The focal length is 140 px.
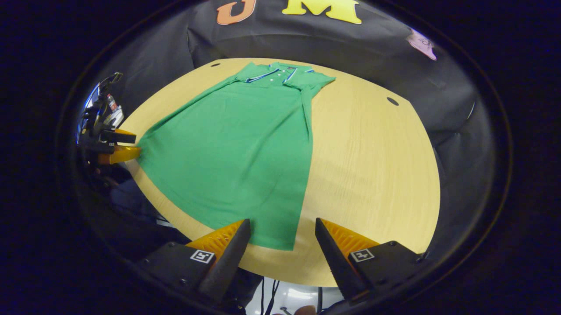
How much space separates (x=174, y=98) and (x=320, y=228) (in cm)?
55.4

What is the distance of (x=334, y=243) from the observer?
0.089 meters

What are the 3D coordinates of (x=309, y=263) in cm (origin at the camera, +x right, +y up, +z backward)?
(3.6, -14.4, -12.7)

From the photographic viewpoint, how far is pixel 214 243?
3.38 inches

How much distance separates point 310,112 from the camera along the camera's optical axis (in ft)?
0.879

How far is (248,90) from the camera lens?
320 millimetres

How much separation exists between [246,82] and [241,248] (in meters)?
0.432

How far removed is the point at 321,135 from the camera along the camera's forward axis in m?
0.239

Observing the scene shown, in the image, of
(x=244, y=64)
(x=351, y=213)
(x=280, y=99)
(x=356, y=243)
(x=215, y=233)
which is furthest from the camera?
(x=244, y=64)

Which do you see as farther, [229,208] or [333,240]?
[229,208]

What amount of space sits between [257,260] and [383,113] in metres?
0.465

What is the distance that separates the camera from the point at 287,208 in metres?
0.169

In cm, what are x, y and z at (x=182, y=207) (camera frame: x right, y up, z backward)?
(-14.6, -7.7, -16.0)

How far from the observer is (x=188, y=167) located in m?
0.195

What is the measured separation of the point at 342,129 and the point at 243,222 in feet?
0.807

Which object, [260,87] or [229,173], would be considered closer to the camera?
[229,173]

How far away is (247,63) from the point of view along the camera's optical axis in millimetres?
489

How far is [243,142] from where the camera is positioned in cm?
22.4

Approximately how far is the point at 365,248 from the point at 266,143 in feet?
0.674

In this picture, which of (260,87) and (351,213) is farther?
(260,87)

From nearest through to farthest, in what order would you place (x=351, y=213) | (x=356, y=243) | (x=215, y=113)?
(x=356, y=243)
(x=351, y=213)
(x=215, y=113)

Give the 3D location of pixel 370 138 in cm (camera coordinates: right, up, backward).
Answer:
(18.2, 5.2, -24.1)

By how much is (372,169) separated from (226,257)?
0.242 metres
